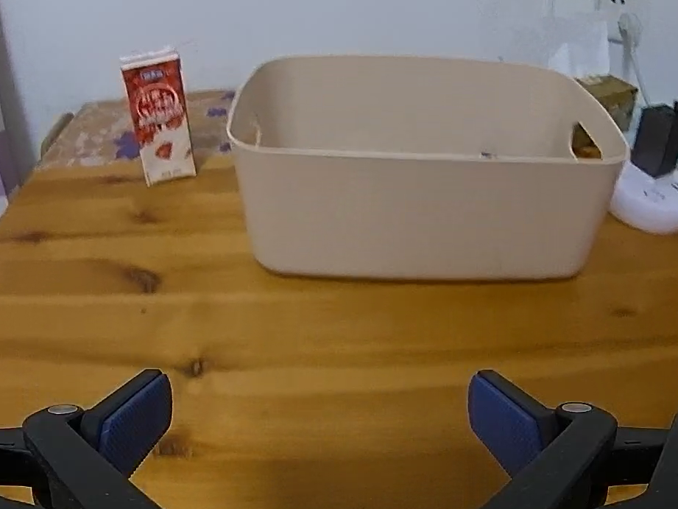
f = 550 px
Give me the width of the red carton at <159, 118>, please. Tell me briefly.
Best guess: 5.4 cm.
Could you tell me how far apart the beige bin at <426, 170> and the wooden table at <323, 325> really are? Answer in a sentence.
I'd say 13.2 cm.
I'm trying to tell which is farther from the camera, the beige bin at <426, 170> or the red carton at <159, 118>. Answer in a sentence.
The red carton is further away.
